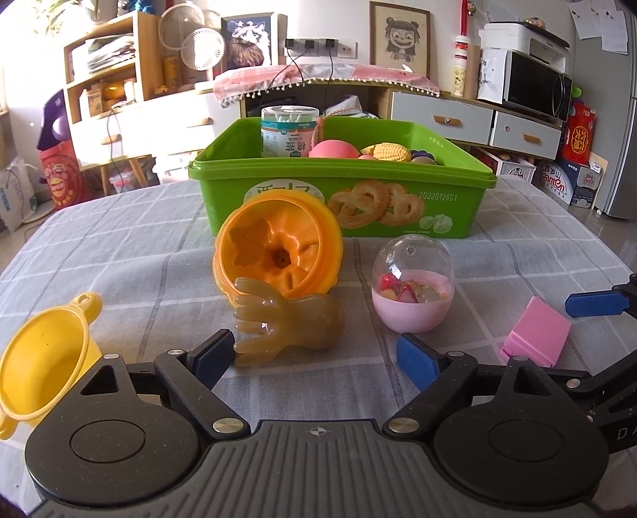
Q1. Which of the surface at (233, 31) and the surface at (327, 175) is the camera farther from?
A1. The surface at (233, 31).

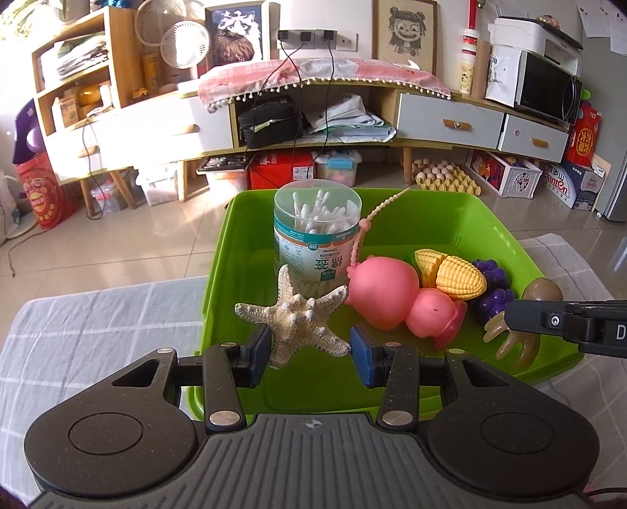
Q2. Which of the surface at (150, 129) and the surface at (335, 186) is the camera farther from?
A2. The surface at (150, 129).

